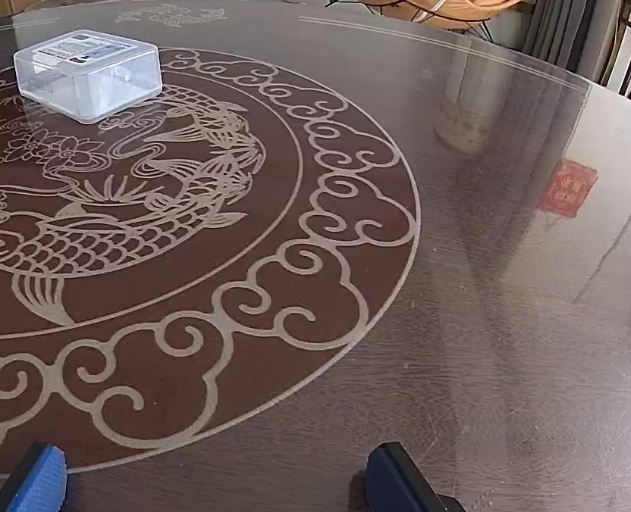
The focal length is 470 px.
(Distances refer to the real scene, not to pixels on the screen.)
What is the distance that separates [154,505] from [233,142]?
0.610 feet

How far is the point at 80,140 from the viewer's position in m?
0.23

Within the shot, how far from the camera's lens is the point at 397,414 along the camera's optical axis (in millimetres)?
141

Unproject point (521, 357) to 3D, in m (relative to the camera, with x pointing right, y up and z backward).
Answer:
(0.082, -0.036, -0.167)

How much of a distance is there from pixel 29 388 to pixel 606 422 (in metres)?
0.21

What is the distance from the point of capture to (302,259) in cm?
18.5

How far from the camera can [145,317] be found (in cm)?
15.2

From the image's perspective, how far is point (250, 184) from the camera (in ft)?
0.71

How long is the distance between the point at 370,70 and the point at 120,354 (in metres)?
0.30

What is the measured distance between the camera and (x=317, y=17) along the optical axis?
46.9 cm

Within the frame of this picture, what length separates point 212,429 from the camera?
0.13 m

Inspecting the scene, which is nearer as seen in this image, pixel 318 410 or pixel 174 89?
pixel 318 410

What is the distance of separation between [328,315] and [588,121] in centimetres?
40.8

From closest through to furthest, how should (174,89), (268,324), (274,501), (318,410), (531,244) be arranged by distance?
(274,501)
(318,410)
(268,324)
(531,244)
(174,89)

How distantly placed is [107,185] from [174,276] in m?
0.07

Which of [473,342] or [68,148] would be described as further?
[68,148]

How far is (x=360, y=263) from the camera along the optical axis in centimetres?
18.8

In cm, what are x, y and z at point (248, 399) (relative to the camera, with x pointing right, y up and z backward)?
(-2.0, -4.4, -13.6)

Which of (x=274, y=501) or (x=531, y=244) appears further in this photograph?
(x=531, y=244)

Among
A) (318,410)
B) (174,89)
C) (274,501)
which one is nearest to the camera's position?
(274,501)

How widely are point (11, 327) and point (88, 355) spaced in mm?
34

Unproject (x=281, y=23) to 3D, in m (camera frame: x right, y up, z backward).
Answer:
(-0.022, 0.235, -0.430)

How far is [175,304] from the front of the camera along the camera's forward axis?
0.16 metres
